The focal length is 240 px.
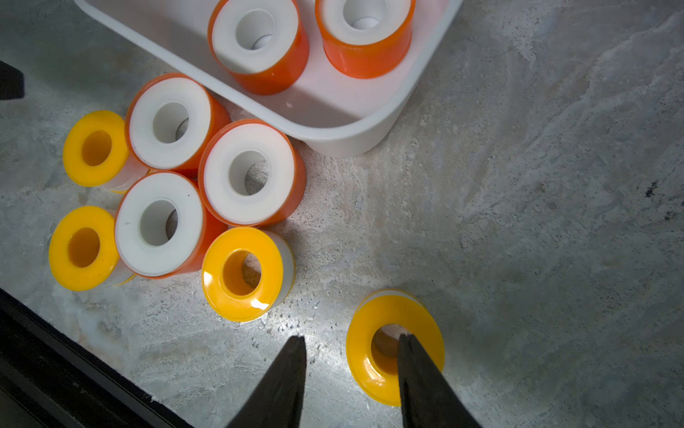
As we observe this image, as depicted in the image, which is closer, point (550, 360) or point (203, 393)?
point (550, 360)

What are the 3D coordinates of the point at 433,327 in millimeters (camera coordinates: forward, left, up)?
(139, -51, -63)

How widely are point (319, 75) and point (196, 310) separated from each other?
19.5 centimetres

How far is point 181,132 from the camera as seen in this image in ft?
0.668

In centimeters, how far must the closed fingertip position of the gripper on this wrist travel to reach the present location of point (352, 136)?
8.8

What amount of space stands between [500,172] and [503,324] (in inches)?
3.75

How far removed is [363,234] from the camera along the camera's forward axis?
0.175 meters

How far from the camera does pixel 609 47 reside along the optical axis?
170 millimetres

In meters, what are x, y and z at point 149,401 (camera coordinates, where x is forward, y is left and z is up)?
(0.183, 0.150, -0.135)

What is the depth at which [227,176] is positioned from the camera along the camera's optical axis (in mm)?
169

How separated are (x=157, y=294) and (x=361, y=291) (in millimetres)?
161

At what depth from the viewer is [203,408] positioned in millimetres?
174

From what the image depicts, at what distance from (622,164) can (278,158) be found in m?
0.232

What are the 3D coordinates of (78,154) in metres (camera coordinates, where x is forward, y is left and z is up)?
(0.187, 0.208, 0.041)

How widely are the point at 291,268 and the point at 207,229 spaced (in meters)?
0.063

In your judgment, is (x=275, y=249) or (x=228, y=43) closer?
(x=275, y=249)

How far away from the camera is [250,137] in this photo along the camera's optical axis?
0.170 meters

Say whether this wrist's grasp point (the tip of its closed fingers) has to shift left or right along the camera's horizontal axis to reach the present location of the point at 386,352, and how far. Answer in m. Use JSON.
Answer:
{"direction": "right", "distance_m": 0.027}

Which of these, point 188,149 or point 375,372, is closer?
point 375,372

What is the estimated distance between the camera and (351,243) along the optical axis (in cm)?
17.5

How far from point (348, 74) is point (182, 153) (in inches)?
5.30

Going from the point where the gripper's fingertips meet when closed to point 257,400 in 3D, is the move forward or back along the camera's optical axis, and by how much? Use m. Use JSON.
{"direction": "back", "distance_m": 0.032}

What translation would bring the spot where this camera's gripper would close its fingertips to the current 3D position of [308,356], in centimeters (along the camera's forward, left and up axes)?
(7.4, 2.7, -4.4)

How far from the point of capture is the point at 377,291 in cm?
16.9

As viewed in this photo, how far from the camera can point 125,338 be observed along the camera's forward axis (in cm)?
18.8
